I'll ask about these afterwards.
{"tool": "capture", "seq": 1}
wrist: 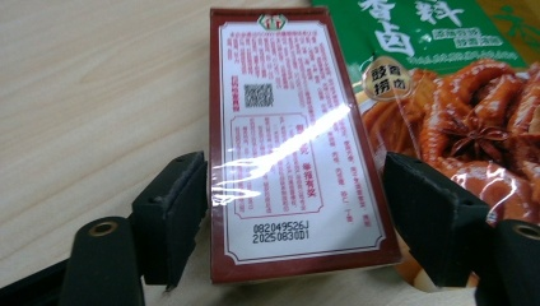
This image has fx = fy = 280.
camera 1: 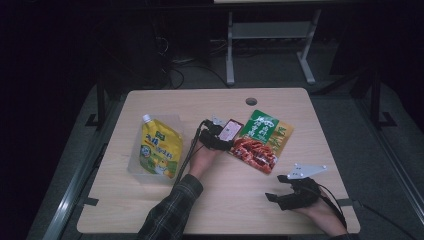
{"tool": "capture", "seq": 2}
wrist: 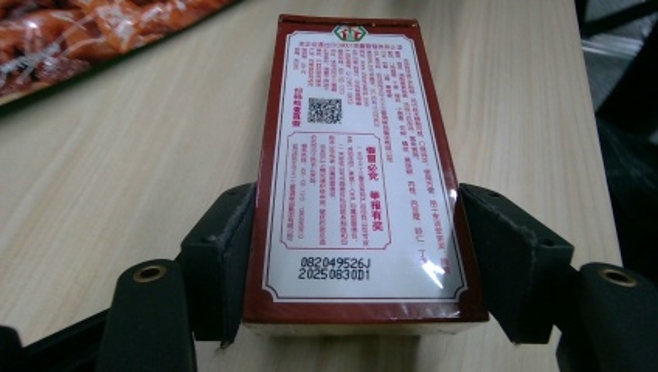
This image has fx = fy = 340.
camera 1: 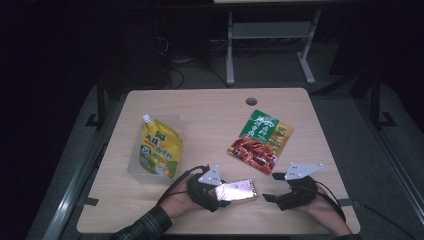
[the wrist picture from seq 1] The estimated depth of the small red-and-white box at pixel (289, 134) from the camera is 4 inches.
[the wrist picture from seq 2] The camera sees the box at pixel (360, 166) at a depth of 3 inches.
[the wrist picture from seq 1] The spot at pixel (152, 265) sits 3 inches from the camera.
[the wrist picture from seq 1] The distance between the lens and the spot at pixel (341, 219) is 3 inches.
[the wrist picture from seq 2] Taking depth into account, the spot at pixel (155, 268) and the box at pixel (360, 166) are 2 inches apart.
